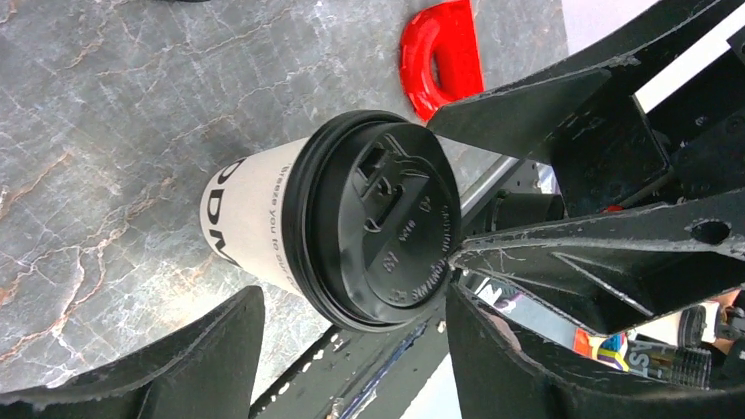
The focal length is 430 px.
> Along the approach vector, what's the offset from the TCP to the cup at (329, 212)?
2.2 centimetres
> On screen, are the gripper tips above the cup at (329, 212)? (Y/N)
N
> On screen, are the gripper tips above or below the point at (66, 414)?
above
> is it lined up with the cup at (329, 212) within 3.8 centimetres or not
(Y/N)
Y
